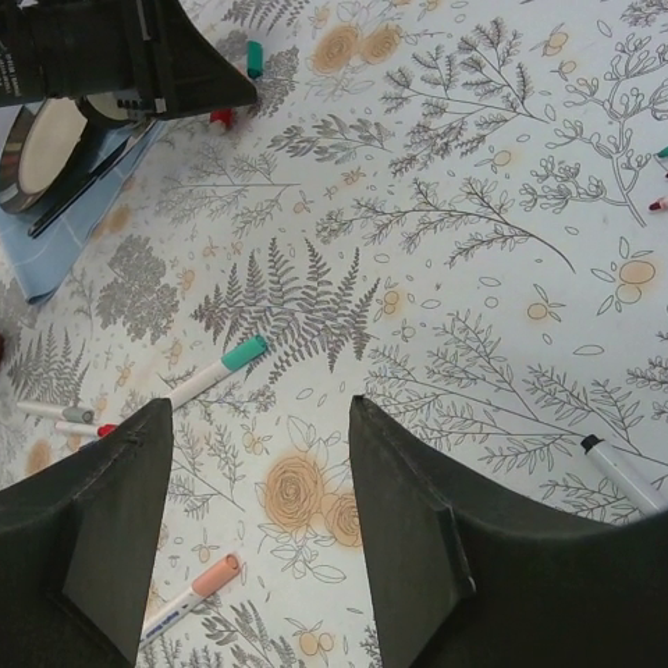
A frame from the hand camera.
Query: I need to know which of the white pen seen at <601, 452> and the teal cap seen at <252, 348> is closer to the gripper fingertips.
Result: the white pen
